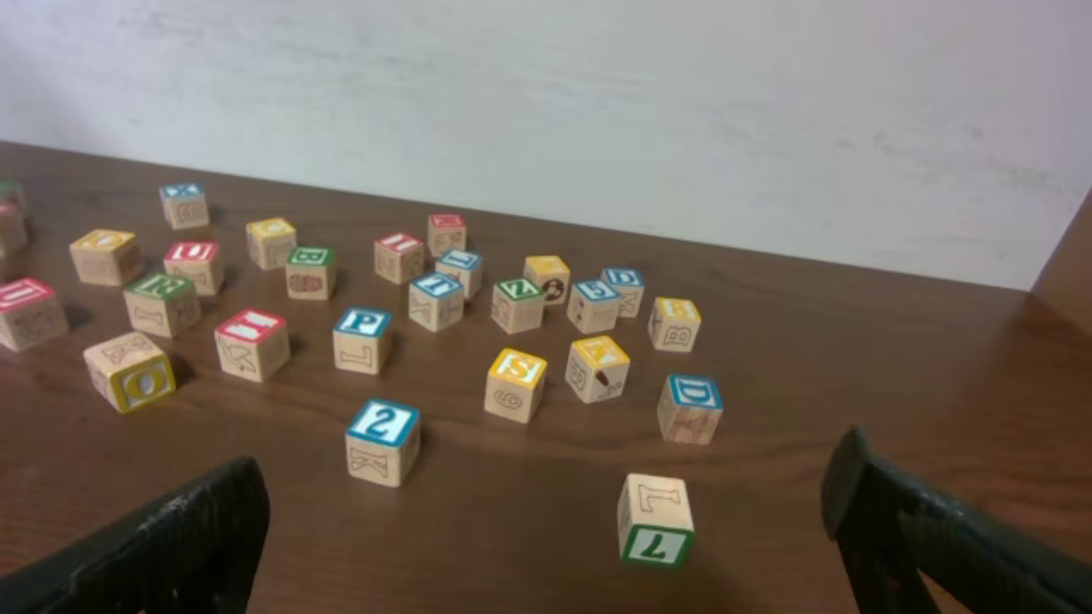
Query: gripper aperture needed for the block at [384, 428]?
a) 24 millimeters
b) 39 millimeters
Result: b)
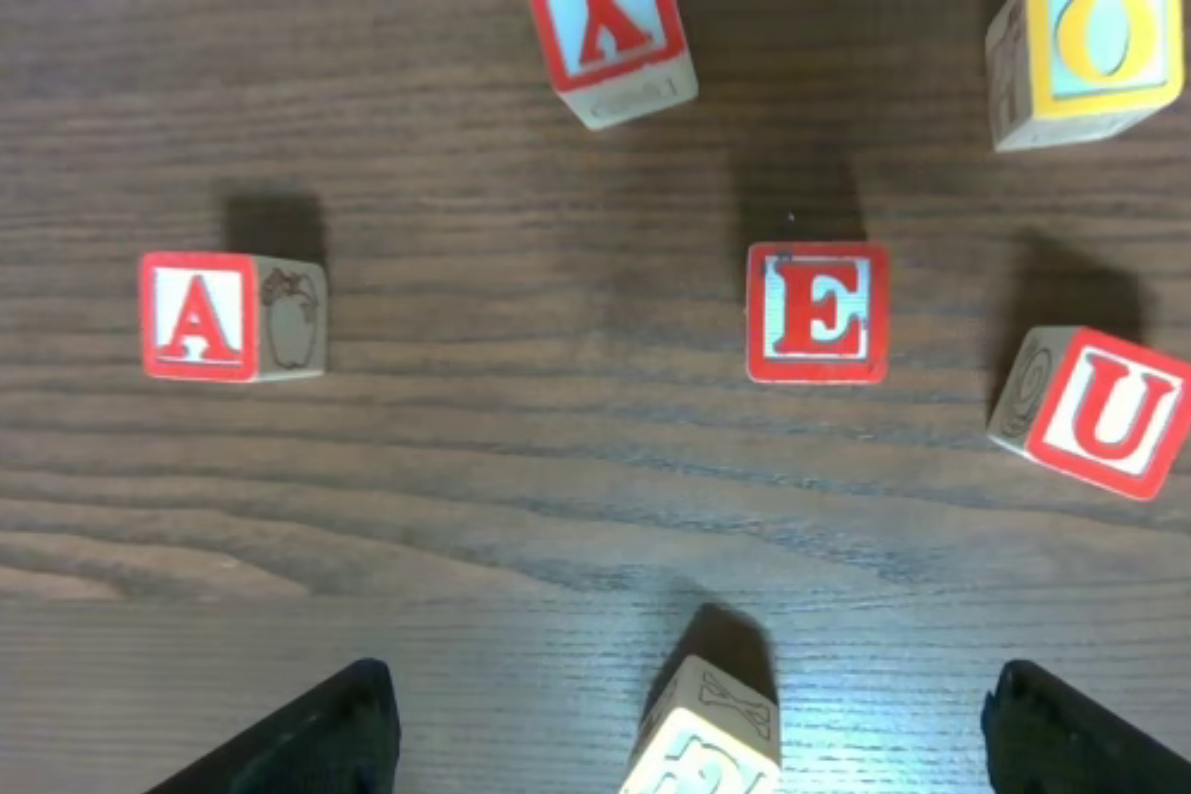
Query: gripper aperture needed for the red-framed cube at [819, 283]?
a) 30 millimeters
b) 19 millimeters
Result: a)
